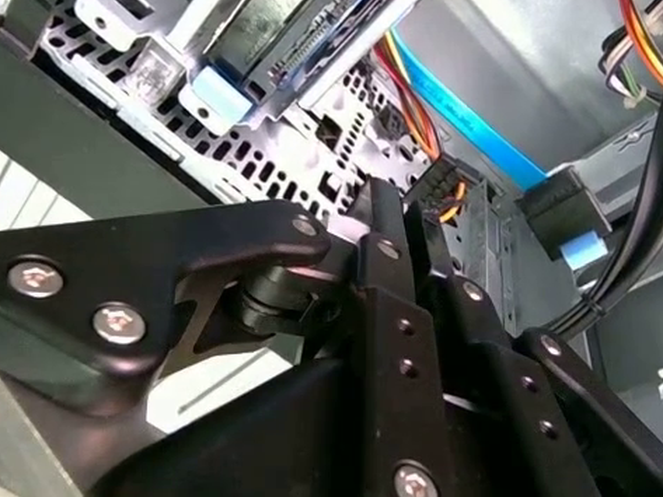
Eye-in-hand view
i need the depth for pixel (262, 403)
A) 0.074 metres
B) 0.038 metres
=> A)
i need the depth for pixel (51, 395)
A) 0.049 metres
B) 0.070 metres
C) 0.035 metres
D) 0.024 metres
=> B)
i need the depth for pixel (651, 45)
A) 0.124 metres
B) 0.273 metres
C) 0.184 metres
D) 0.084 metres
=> C)
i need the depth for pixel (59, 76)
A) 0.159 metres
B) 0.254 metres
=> A)
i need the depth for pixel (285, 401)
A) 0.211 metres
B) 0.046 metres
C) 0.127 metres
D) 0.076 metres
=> D)
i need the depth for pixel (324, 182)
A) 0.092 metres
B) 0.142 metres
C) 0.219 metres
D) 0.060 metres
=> C)
